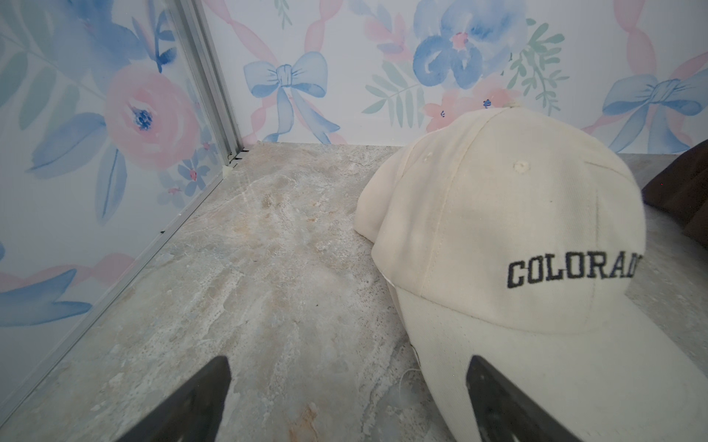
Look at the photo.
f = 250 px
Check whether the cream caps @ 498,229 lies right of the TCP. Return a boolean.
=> true
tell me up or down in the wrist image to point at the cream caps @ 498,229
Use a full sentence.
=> For the fingers to point right at the cream caps @ 498,229, the wrist-cam view says move up.
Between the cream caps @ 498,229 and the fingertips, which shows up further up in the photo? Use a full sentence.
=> In the photo, the cream caps @ 498,229 appears further up.
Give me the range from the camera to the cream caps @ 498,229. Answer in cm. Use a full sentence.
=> The depth of the cream caps @ 498,229 is 14.5 cm.
